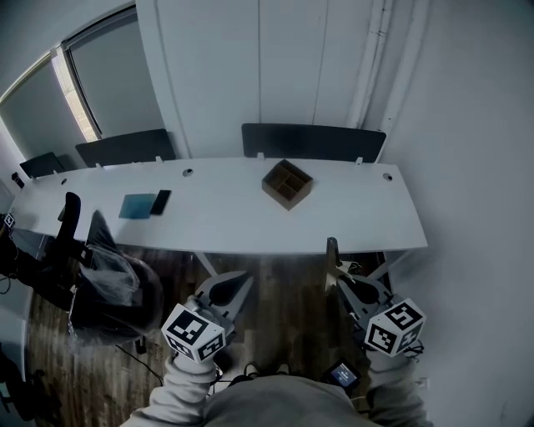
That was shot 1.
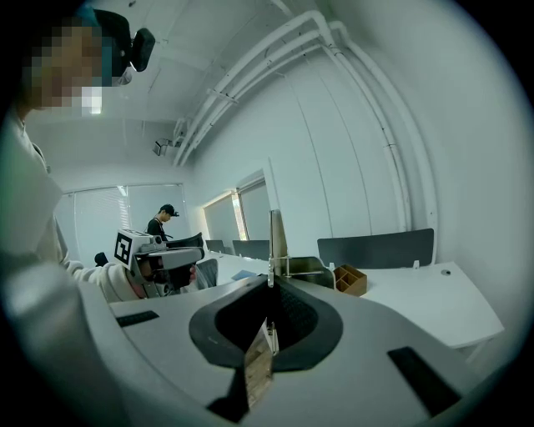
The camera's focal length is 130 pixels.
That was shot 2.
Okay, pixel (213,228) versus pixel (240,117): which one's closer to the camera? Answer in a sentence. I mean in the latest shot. From the camera's viewpoint, the closer of pixel (213,228) and pixel (240,117) is pixel (240,117).
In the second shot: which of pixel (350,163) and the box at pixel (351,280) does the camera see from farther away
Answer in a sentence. Of pixel (350,163) and the box at pixel (351,280), the one with the larger depth is pixel (350,163).
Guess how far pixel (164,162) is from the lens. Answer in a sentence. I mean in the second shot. Pixel (164,162) lies at roughly 2.16 m from the camera.
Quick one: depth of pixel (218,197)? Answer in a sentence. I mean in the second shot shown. As far as I can tell, pixel (218,197) is 2.13 m from the camera.
